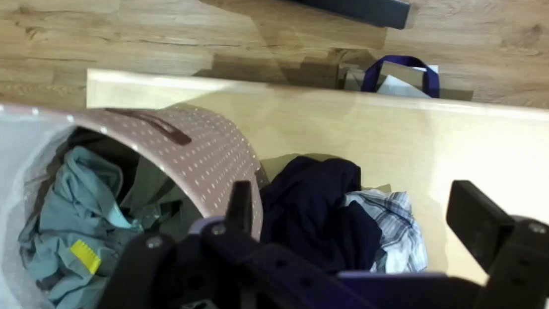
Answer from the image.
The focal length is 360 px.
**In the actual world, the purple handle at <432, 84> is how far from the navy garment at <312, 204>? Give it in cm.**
57.8

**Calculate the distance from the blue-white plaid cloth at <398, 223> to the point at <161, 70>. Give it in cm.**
95.5

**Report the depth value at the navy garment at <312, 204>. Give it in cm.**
64.0

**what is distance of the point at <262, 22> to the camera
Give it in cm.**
124.2

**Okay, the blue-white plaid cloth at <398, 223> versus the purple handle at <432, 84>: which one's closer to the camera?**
blue-white plaid cloth

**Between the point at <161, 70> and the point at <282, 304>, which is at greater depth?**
point at <161, 70>

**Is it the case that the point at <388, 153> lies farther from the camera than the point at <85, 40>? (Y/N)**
N

